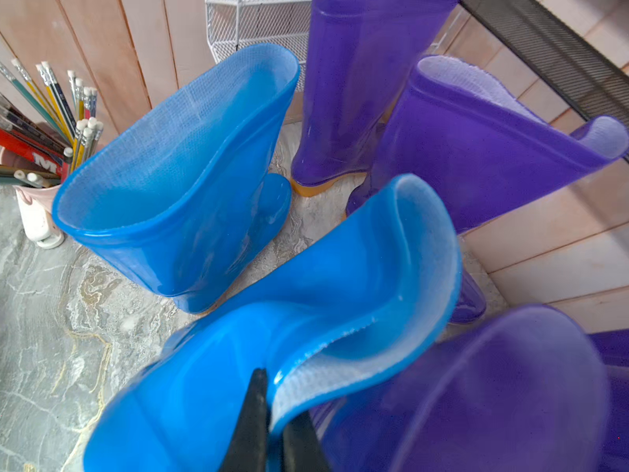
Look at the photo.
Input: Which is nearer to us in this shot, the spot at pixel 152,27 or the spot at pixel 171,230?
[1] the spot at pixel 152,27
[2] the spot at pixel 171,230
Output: 2
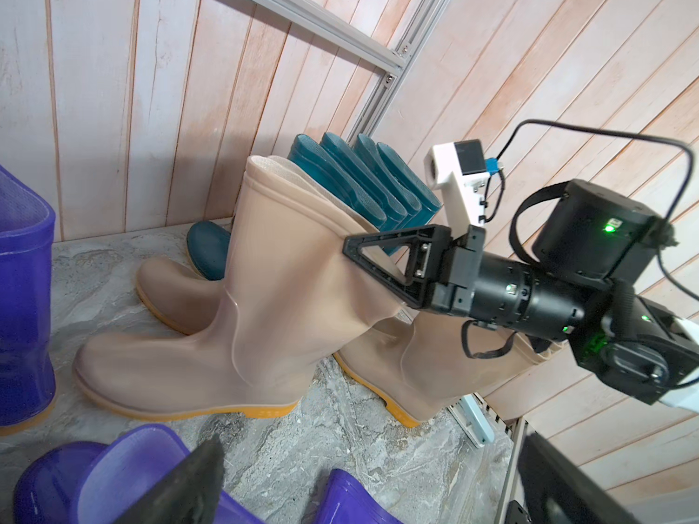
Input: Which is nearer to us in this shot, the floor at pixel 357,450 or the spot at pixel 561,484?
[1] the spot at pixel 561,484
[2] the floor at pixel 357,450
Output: 1
